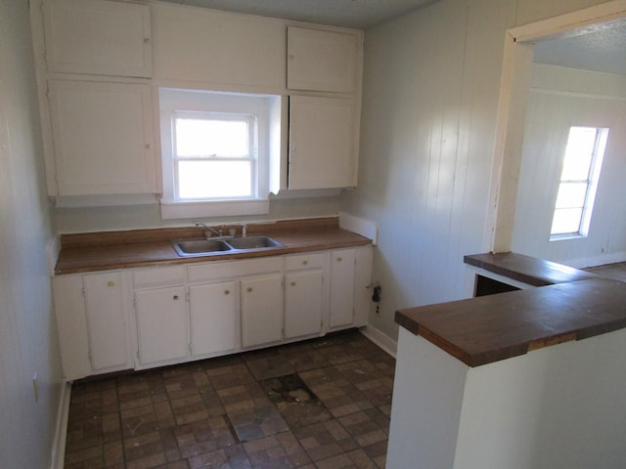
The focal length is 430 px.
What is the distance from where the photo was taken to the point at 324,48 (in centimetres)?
331

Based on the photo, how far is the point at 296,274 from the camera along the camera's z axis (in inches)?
130

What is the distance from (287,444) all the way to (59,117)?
240 cm

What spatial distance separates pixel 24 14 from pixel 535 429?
3020mm

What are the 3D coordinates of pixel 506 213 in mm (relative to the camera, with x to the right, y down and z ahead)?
(1072, -117, 2367)

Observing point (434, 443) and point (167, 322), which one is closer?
point (434, 443)

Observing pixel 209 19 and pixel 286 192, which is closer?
pixel 209 19

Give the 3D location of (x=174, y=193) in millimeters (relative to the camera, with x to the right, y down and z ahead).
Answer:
(-1091, -320, 3363)

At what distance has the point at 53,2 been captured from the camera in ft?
8.30

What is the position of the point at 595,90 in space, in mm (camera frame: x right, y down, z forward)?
(2945, -1506, 4453)

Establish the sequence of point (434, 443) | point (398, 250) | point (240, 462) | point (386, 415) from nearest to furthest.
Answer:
point (434, 443) → point (240, 462) → point (386, 415) → point (398, 250)

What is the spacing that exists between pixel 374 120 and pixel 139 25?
1790 mm

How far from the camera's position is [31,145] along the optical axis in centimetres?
225

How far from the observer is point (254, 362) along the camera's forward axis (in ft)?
10.4

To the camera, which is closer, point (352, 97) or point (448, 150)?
point (448, 150)

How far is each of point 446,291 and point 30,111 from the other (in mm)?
2658

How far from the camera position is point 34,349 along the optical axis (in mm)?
1867

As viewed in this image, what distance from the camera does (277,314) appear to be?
3287mm

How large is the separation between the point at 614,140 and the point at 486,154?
11.2 feet

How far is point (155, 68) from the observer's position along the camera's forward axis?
286cm

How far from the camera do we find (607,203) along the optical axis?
4.95 m

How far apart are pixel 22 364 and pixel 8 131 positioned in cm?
90

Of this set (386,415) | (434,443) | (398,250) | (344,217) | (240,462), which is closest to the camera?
(434,443)
